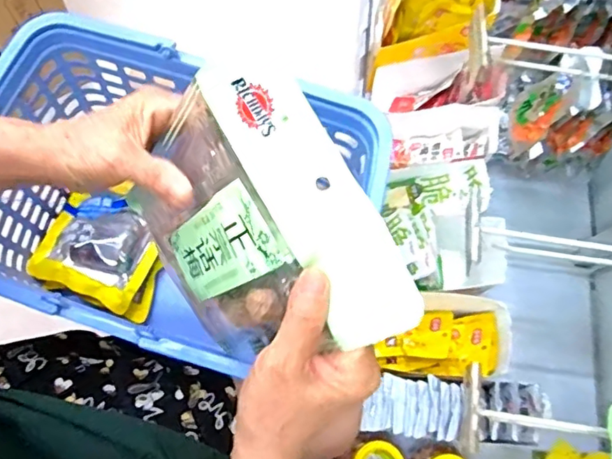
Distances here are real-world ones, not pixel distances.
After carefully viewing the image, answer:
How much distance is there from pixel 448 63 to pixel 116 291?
766 millimetres

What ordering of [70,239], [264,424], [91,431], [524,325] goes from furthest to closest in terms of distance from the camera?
[524,325]
[70,239]
[91,431]
[264,424]

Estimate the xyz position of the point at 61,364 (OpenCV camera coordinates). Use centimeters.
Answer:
(-23.5, 13.0, 49.8)

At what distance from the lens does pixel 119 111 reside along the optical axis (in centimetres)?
34.4

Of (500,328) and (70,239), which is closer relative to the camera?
(70,239)

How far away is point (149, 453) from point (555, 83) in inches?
25.38

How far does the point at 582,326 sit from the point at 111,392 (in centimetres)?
83.8

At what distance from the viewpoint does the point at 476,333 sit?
0.85 meters

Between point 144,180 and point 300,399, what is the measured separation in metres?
0.16

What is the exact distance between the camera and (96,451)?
17.57 inches

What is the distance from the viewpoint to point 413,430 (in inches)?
30.37

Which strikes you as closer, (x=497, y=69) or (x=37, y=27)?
(x=37, y=27)

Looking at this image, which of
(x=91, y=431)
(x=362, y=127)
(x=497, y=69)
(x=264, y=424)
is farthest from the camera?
(x=497, y=69)

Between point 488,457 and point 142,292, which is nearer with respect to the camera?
point 142,292

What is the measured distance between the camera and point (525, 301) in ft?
3.34

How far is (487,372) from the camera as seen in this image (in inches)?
31.67

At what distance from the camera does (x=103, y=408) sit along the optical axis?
46.8 cm

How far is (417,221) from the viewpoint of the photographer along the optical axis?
869 millimetres

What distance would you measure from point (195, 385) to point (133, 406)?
6.2 centimetres

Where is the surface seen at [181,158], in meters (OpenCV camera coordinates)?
(-0.078, -0.043, 0.336)

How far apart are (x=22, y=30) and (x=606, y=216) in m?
0.93

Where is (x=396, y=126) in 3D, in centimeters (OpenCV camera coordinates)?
(16.2, -18.6, 103.3)

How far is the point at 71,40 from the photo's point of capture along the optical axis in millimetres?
546
